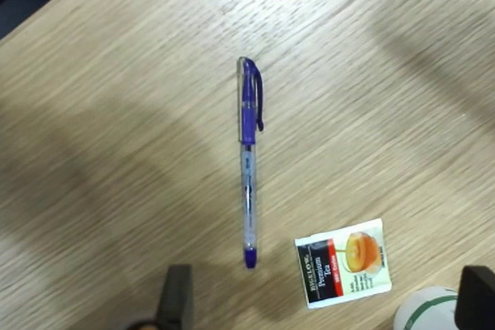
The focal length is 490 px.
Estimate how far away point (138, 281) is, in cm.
35.3
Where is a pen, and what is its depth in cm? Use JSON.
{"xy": [249, 73], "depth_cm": 31.3}
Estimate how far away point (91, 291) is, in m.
0.352
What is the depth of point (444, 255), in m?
0.367
